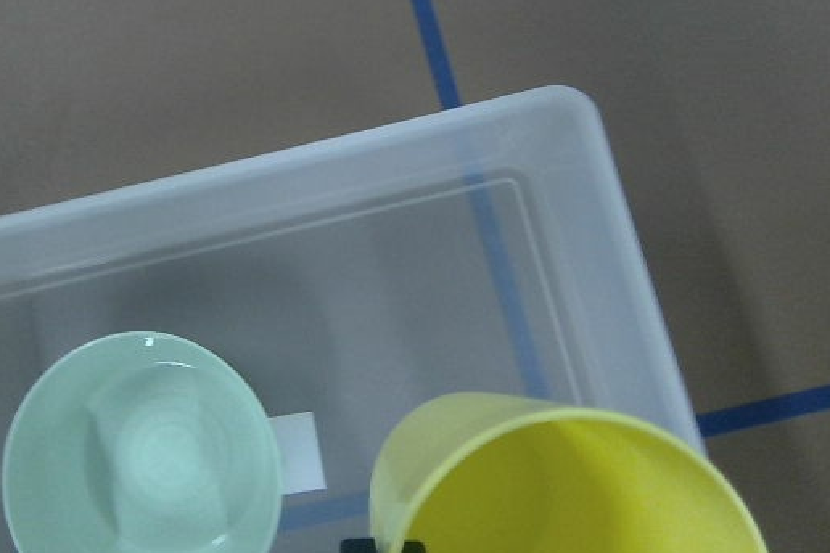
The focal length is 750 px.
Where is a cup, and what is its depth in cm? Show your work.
Position in the image: (140, 457)
Opposite edges: (5, 447), (275, 447)
Apparent size = 275 - 5 = 270 px
True size: about 11.9 cm
Depth = focal length * true size / apparent size = 750 * 11.9 / 270 = 33.1 cm
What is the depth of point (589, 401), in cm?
32.7
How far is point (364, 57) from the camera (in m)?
0.361
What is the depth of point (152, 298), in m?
0.353
